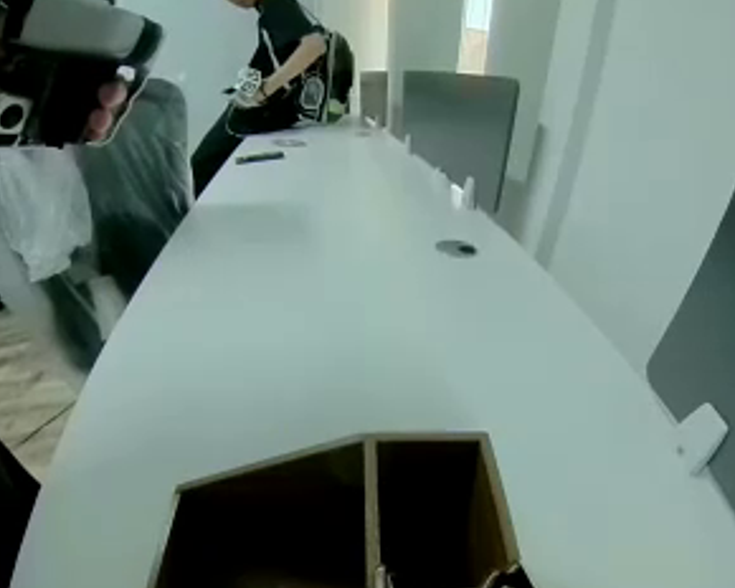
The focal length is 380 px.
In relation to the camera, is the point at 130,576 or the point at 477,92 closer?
the point at 130,576

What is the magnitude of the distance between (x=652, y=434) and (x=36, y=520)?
559 mm

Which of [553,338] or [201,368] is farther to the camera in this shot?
[553,338]

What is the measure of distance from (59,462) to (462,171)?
88.0 centimetres

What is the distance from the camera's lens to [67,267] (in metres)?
0.697

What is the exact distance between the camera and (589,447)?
0.287 metres

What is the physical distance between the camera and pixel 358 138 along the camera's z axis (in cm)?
161.3

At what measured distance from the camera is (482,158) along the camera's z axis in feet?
2.493

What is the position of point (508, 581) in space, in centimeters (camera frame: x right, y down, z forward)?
(5.2, 9.9, 10.5)

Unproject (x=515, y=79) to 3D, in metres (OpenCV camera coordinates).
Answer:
(0.234, -0.361, 0.611)

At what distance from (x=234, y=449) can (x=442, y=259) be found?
0.423 m

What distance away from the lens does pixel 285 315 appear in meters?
0.456

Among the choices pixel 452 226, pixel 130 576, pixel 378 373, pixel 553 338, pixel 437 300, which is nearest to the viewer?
pixel 130 576

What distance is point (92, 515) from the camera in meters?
0.222

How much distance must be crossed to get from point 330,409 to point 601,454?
24.5 cm

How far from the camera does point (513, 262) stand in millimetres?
603

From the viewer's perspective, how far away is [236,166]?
1212 mm

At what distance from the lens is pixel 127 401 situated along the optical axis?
33.2cm

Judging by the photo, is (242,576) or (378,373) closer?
(242,576)

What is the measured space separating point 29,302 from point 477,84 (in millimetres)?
1062

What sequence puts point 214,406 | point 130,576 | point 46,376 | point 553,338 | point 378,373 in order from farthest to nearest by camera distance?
point 46,376
point 553,338
point 378,373
point 214,406
point 130,576

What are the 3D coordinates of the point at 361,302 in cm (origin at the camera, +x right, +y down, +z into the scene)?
(-0.8, 1.0, 48.1)

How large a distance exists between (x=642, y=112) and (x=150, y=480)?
0.711 m
